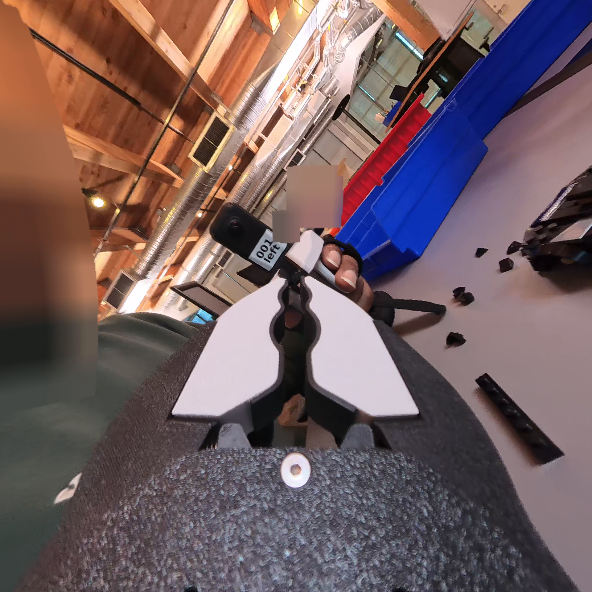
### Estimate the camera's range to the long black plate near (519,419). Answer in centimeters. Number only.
11.5

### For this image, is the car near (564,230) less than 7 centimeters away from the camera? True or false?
false

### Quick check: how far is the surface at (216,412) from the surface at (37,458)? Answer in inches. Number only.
7.3

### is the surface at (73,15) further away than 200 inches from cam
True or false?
false

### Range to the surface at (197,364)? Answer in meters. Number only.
0.077

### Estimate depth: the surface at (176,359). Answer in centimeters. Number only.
7.9

